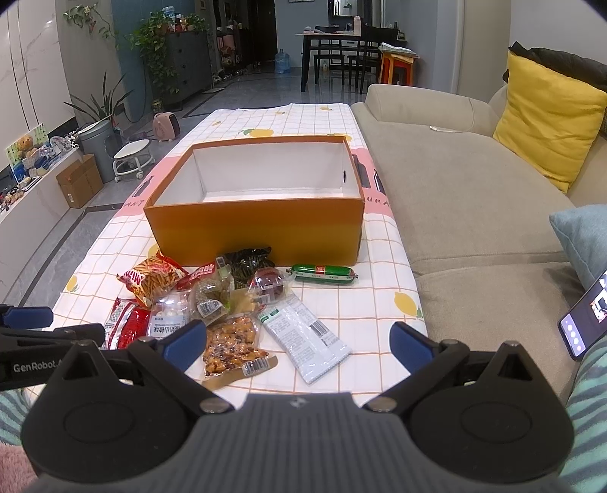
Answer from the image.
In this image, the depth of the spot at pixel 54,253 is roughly 1.046 m.
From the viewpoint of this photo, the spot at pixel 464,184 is 0.559 m away.
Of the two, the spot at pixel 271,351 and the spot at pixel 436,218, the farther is the spot at pixel 436,218.
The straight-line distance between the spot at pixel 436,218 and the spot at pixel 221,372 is 0.446 m.
